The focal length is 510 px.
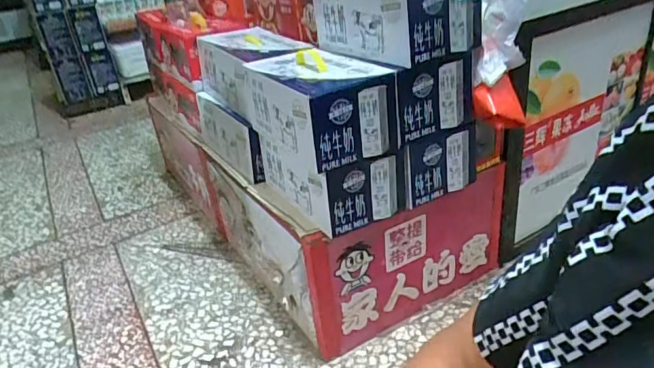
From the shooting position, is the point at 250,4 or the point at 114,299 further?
the point at 250,4

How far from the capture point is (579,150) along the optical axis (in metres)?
1.360

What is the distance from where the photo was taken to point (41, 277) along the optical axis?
1492 mm

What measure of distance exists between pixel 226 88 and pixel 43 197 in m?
1.132

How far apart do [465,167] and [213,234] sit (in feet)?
2.807

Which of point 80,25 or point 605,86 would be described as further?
point 80,25

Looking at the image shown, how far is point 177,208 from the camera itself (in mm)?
1781

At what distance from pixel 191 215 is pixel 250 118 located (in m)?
0.706

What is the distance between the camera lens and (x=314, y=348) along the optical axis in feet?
3.620

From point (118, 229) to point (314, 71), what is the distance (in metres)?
1.045

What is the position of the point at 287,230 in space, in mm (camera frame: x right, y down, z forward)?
(-78, 91, 1014)

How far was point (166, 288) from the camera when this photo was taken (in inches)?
54.18

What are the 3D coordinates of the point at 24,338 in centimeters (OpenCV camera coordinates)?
(-74.4, 37.9, 126.0)

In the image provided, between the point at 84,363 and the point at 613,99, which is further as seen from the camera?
the point at 613,99

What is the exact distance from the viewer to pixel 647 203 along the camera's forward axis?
18.4 centimetres

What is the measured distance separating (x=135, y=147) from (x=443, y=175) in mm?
1715

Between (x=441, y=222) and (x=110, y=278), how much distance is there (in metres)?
0.937

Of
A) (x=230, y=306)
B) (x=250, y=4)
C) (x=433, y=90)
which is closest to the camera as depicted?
(x=433, y=90)

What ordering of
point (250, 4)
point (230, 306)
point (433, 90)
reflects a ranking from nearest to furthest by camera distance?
point (433, 90)
point (230, 306)
point (250, 4)

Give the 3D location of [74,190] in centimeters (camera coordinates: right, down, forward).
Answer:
(-98.9, 2.7, 200.6)

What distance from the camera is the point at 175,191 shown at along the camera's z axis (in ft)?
6.265

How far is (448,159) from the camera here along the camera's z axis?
1.037 metres

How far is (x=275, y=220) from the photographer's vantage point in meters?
1.053
